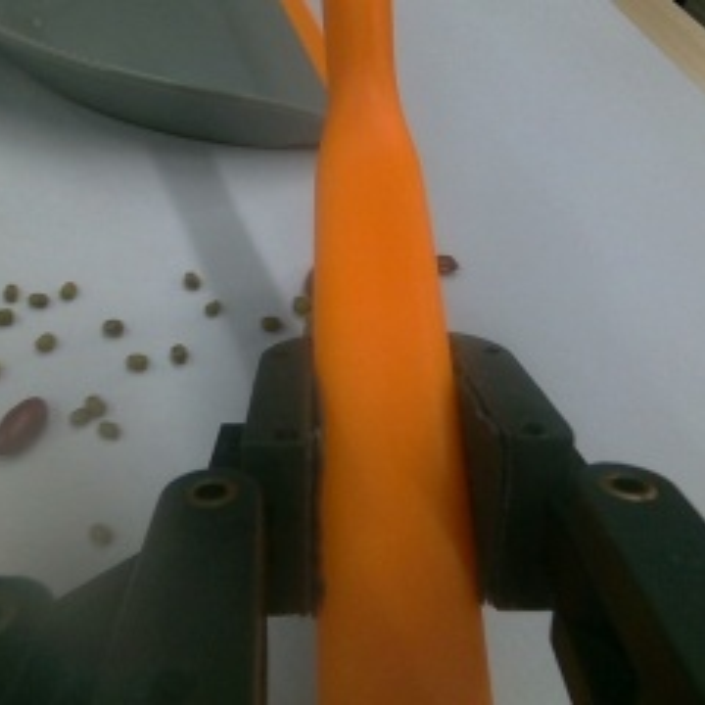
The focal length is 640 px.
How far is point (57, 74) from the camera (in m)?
0.208
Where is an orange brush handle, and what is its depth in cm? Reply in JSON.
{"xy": [403, 653], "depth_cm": 7.2}
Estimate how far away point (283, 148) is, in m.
0.230
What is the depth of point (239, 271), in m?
0.193
